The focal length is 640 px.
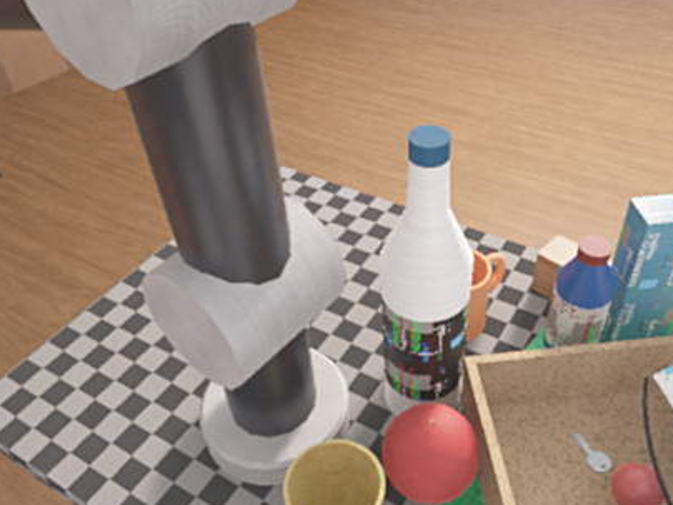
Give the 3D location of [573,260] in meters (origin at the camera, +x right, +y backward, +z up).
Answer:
(0.226, -0.596, -0.008)

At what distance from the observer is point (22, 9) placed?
0.373 meters

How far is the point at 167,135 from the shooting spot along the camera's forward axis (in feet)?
1.235

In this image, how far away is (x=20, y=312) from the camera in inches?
81.63

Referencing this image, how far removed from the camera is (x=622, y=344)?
57.7cm

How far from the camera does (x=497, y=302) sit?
0.729 meters

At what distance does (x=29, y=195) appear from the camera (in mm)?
2561

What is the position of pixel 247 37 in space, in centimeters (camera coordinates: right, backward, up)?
(-5.0, -36.4, 12.1)

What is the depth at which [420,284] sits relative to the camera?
0.492 meters

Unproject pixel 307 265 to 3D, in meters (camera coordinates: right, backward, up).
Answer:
(-0.021, -0.483, -0.010)

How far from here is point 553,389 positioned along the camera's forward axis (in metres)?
0.609

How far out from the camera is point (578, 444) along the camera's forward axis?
0.582m
